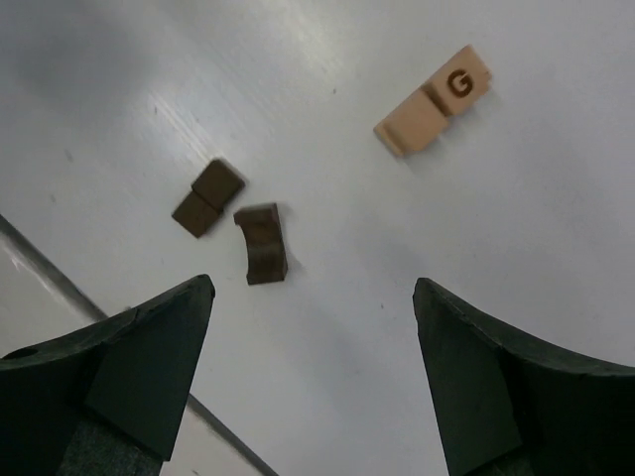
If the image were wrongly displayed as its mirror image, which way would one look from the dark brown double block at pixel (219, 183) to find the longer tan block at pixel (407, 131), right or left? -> Left
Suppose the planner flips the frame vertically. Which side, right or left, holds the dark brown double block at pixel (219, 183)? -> Left
